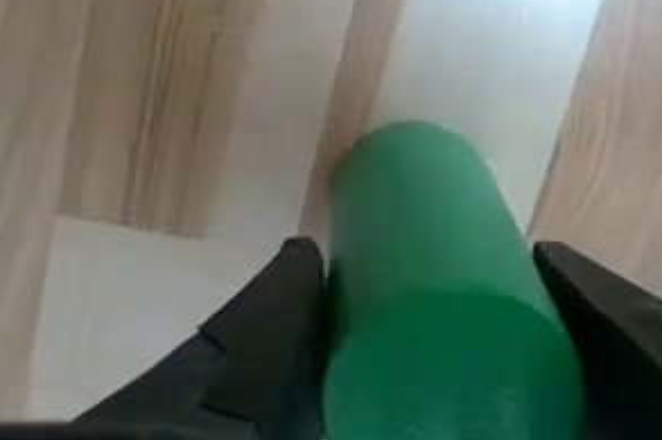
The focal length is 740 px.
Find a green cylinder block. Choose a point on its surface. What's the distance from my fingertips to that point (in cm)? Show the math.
Where the fingertips would meet: at (437, 270), depth: about 10.9 cm
Green cylinder block: at (434, 298), depth: about 7.7 cm
Forward = object depth - fingertip depth = 7.7 - 10.9 = -3.2 cm
Right of the fingertips: about -0.3 cm
Down from the fingertips: about -0.2 cm
Total distance = sqrt(forward^2 + right^2 + down^2) = sqrt((-3.2)^2 + (-0.3)^2 + (-0.2)^2) = 3.2 cm
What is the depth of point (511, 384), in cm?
7.9
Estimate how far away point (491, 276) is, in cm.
8.1
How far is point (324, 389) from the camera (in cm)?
7.9
